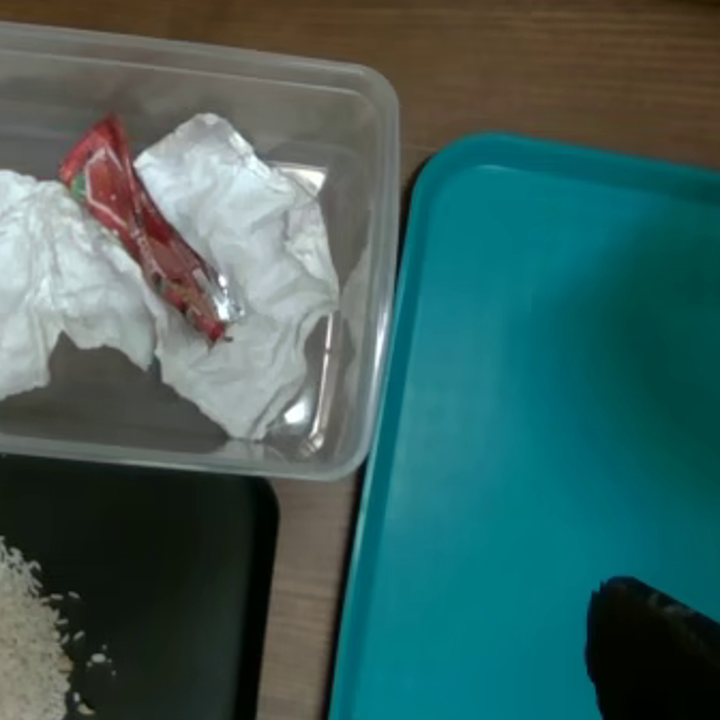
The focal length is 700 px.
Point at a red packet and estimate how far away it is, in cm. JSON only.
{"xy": [97, 174], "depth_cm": 36.4}
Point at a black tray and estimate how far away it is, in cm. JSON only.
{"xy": [151, 538], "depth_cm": 39.2}
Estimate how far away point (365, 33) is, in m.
0.422
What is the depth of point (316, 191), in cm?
39.7
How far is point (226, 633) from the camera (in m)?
0.389
